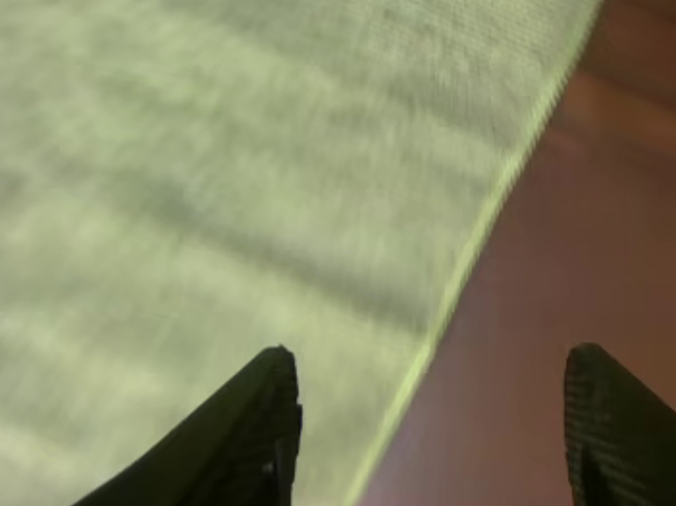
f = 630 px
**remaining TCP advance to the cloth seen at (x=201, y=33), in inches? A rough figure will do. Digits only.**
5

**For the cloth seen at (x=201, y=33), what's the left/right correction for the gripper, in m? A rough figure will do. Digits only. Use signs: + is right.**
-0.07

